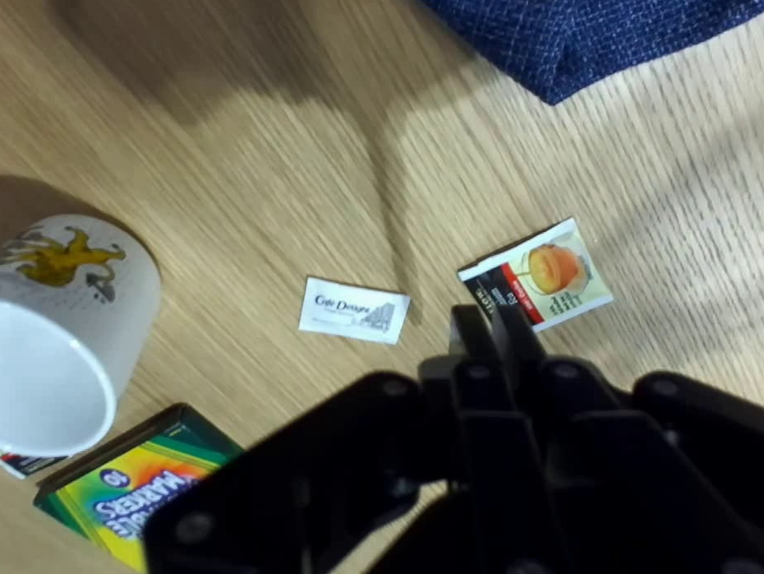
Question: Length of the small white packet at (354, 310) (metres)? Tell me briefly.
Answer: Somewhere around 0.058 m.

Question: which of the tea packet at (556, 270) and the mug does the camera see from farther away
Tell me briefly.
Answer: the tea packet

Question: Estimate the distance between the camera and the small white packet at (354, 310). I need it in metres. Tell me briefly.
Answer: About 0.332 m from the camera.

